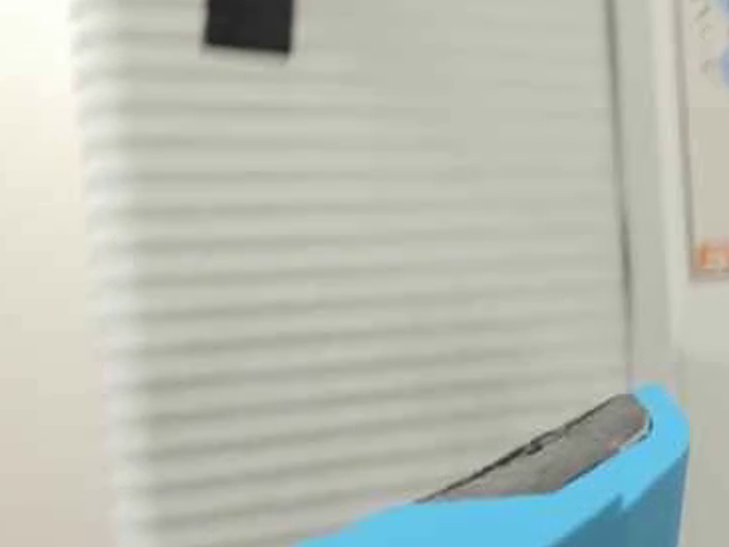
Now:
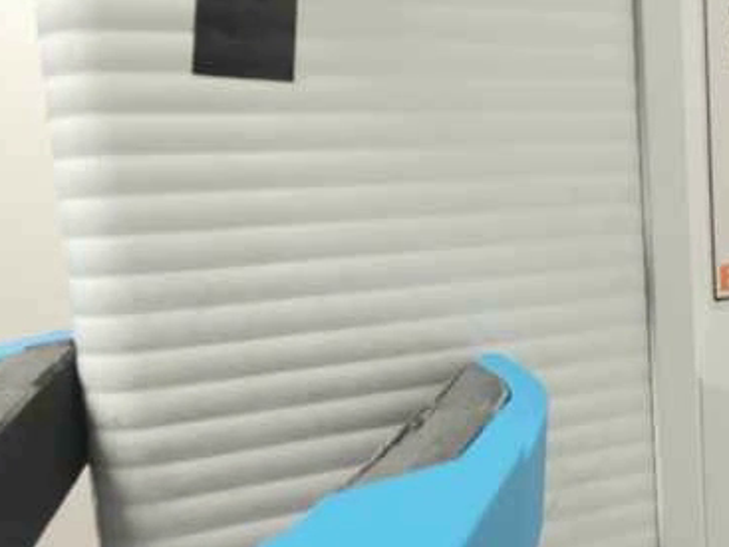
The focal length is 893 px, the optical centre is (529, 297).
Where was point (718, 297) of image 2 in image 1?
[695, 275]
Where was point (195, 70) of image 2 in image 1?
[205, 43]
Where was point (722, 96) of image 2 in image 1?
[696, 89]
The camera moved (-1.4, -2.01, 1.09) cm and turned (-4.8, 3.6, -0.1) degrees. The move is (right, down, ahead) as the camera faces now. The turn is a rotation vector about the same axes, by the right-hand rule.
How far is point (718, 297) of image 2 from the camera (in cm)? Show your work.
In image 1: (695, 275)
Lens distortion: small
With the camera's turn undone = (695, 275) rotated by (4.8, -3.6, 0.1) degrees = (638, 201)
Shift in y = 201 − 297 = -96 px
Pixels from centre = 201 − 297 = -96 px
Depth = (focal length × move down − pixels from centre × move ahead) / shift = (893 × (-2.01) − (-96) × 1.09) / (-96) = (-1794.93 − (-104.64)) / (-96) = -1690.29 / (-96) = 17.6 cm
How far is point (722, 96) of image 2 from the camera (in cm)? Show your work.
In image 1: (696, 89)
Lens distortion: small
With the camera's turn undone = (696, 89) rotated by (4.8, -3.6, 0.1) degrees = (642, 11)
Shift in y = 11 − 96 = -85 px
Pixels from centre = 11 − 297 = -286 px
Depth = (focal length × move down − pixels from centre × move ahead) / shift = (893 × (-2.01) − (-286) × 1.09) / (-85) = (-1794.93 − (-311.74)) / (-85) = -1483.19 / (-85) = 17.4 cm
